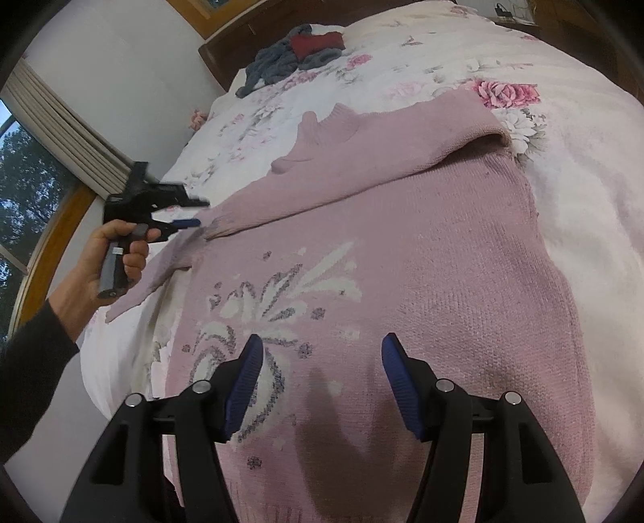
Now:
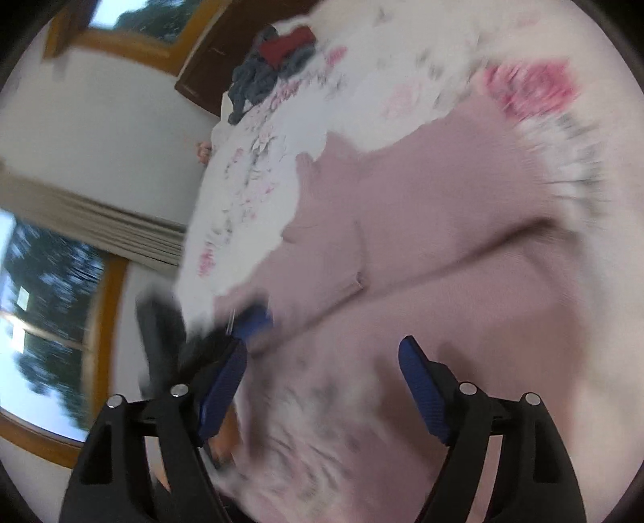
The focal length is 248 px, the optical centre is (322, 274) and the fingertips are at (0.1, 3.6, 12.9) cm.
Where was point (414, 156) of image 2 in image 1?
[408, 116]
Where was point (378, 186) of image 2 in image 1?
[374, 131]
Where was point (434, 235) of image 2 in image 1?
[411, 151]
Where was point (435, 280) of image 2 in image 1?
[408, 176]
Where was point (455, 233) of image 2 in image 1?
[429, 150]
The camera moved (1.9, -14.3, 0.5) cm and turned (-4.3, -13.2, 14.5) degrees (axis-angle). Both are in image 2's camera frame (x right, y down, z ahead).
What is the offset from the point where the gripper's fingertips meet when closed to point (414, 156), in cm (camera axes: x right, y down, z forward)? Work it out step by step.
In image 1: (408, 116)
Lens distortion: too large to triangulate
Depth by eye ≈ 22.3 cm
Right of the camera ≈ 9.6 cm
Down from the camera ≈ -12.2 cm
From the fingertips = (right, down, depth) − fingertips = (9.6, -12.2, 22.3) − (0.1, 3.6, 12.9) = (9.5, -15.8, 9.4) cm
Would the fingertips close on that exact spot? no
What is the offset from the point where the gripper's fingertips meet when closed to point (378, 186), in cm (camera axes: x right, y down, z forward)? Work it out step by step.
In image 1: (374, 131)
Lens distortion: too large to triangulate
Depth by eye ≈ 25.9 cm
Right of the camera ≈ 6.3 cm
Down from the camera ≈ -9.8 cm
From the fingertips = (right, down, depth) − fingertips = (6.3, -9.8, 25.9) − (0.1, 3.6, 12.9) = (6.2, -13.4, 13.0) cm
Would the fingertips close on that exact spot? no
